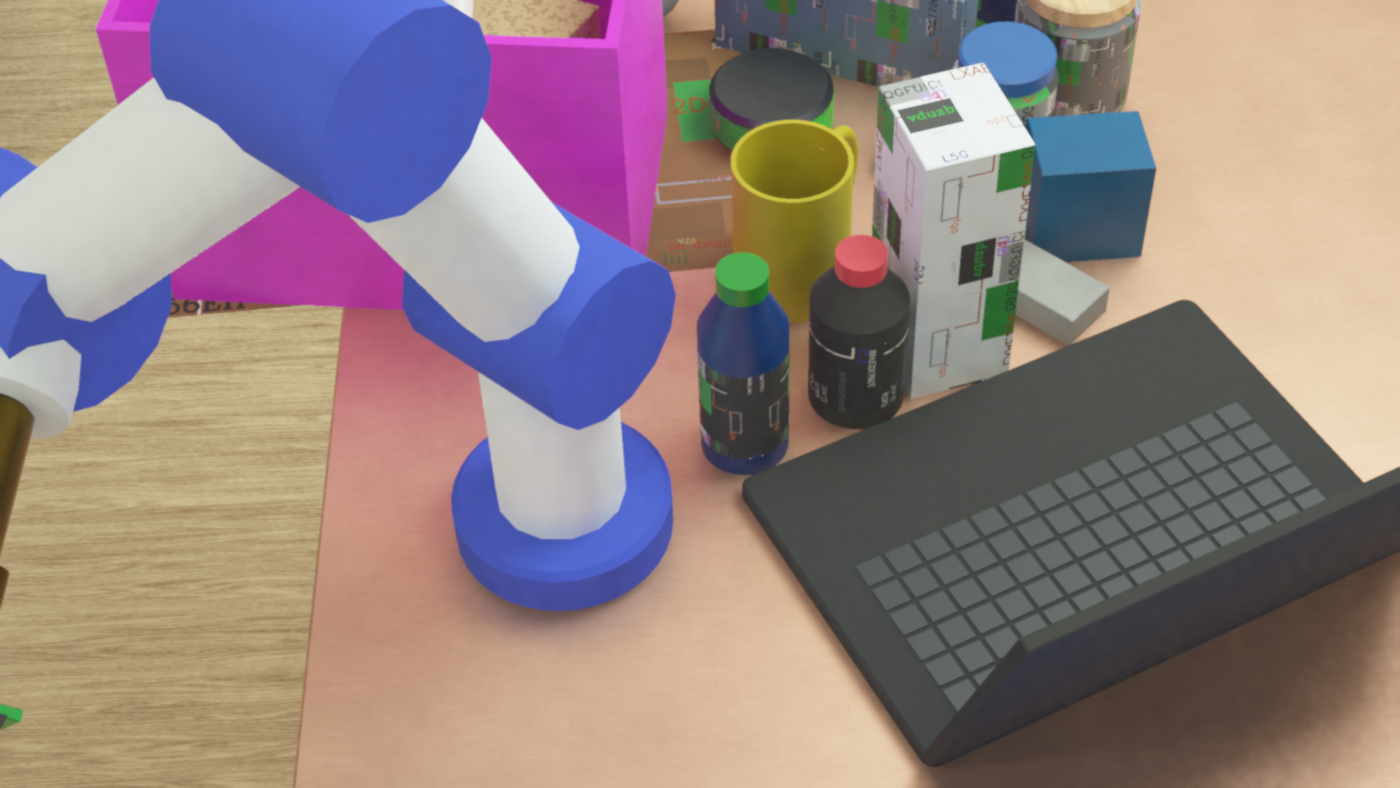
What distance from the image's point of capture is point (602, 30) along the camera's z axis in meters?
1.459

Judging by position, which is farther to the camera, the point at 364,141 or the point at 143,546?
the point at 143,546

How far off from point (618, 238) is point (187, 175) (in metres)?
0.436

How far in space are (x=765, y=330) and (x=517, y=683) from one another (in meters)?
0.239

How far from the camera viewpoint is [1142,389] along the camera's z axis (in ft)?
4.329

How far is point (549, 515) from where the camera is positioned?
1.210 m

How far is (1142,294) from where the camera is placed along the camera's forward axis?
1390 millimetres

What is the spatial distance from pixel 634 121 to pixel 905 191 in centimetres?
18.3

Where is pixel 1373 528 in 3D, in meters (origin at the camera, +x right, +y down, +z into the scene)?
(0.346, 0.069, 1.122)

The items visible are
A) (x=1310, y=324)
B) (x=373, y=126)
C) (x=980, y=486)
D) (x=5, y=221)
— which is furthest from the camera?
(x=1310, y=324)

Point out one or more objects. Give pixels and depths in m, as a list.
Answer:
- mug (793, 224): 1.317 m
- box (953, 220): 1.230 m

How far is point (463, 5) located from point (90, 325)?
379mm

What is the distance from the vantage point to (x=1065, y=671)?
1070 millimetres

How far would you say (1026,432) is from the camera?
4.262 feet

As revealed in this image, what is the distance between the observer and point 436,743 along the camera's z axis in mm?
1178

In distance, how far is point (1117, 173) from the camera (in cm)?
135.5

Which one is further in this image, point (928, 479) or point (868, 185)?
point (868, 185)

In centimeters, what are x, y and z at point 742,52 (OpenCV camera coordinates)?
(3.0, -24.4, 155.9)
